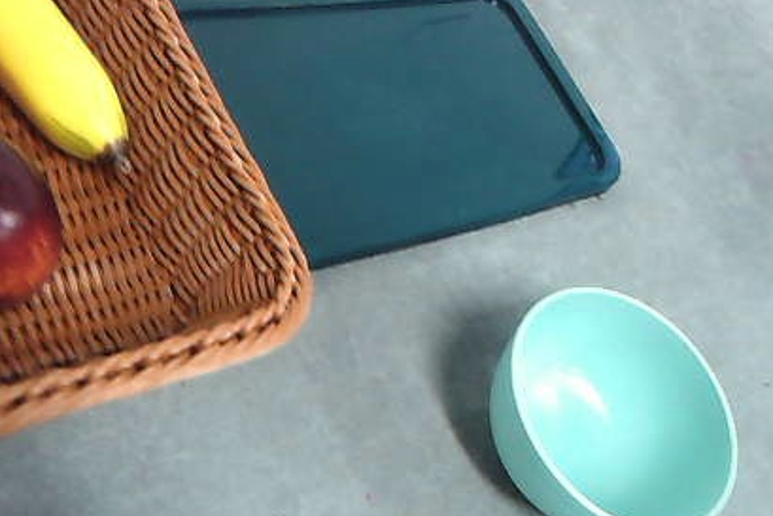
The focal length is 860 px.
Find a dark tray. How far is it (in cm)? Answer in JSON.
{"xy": [409, 116], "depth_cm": 48.5}
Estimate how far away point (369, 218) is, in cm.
43.8
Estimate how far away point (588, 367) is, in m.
0.447
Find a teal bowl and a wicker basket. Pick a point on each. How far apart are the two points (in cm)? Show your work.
Teal bowl: pixel (611, 414), depth ~ 44.7 cm
Wicker basket: pixel (182, 278), depth ~ 36.5 cm
Difference in the image plane ~ 21.4 cm
Depth difference = 44.7 - 36.5 = 8.2 cm
Total distance = sqrt(difference in the image plane**2 + depth difference**2) = sqrt(21.4**2 + 8.2**2) = 22.9 cm
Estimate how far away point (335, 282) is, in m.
0.418
